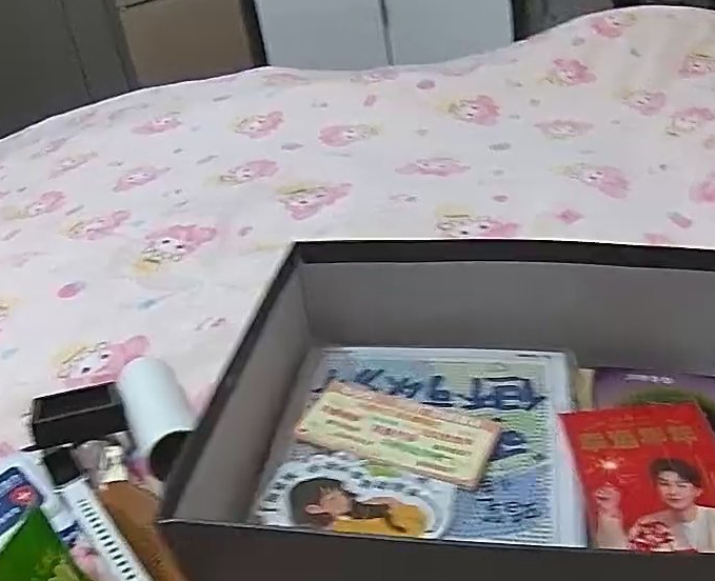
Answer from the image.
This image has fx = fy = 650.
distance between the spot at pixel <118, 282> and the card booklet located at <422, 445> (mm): 406
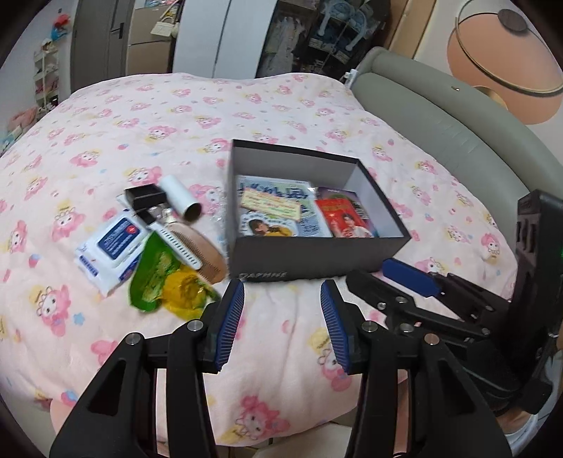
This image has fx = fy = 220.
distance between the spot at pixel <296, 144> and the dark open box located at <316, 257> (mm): 434
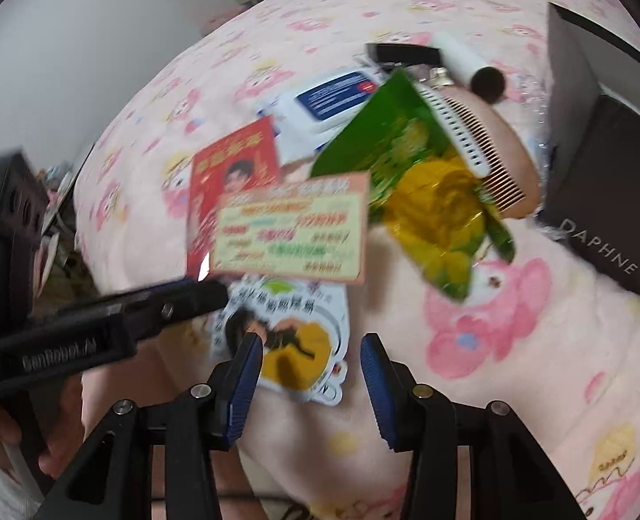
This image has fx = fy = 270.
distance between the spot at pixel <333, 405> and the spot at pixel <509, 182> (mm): 172
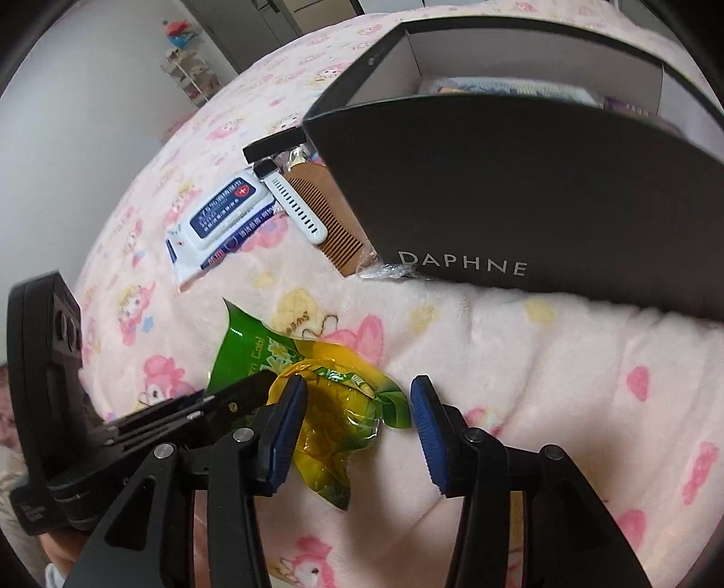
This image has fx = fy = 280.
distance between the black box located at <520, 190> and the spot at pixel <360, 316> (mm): 104
